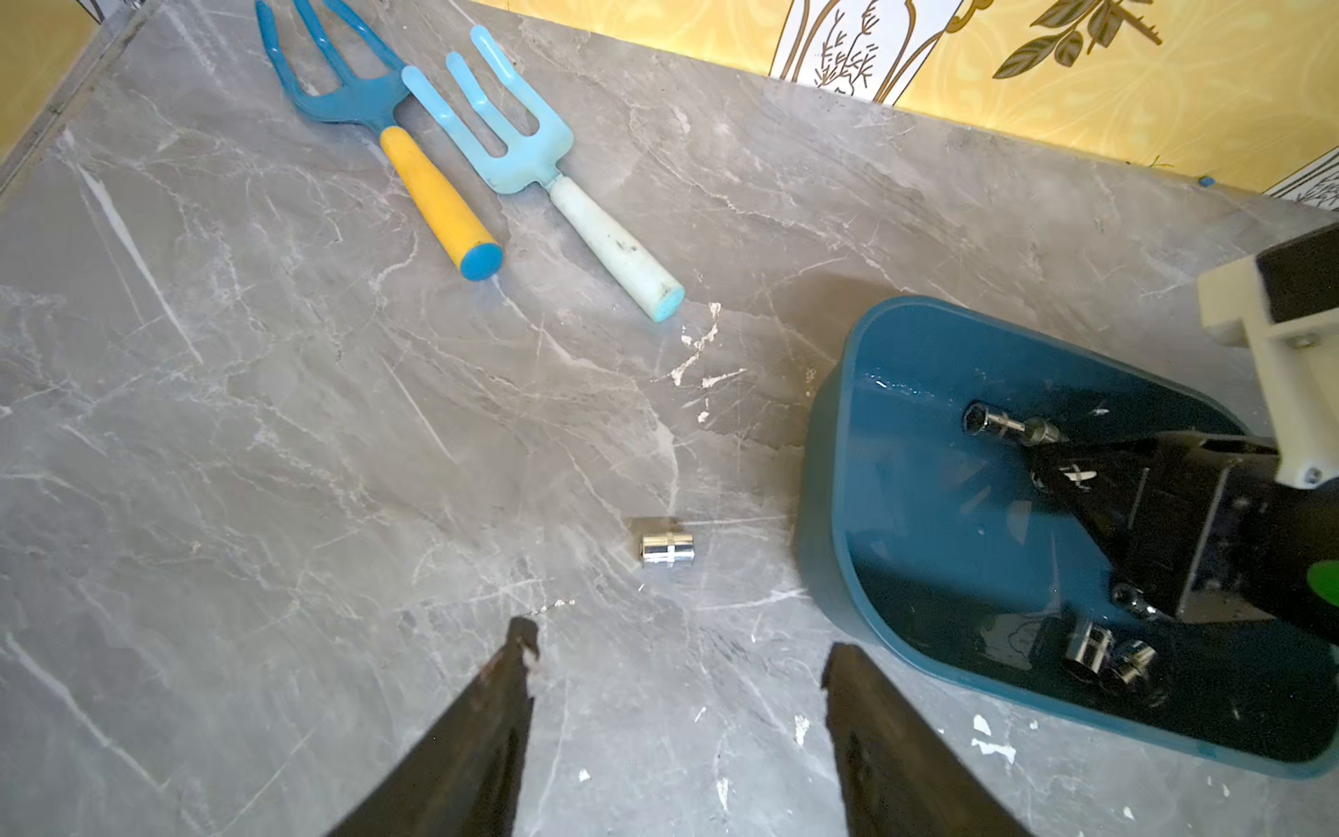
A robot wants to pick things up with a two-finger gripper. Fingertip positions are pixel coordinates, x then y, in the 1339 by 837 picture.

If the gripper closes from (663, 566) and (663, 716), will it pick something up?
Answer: No

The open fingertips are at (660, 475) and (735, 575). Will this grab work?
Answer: No

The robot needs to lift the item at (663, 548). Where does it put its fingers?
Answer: [[664, 513], [667, 593]]

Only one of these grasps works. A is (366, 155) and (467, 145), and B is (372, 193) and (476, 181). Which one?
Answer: B

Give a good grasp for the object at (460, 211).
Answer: [[402, 223], [472, 193]]

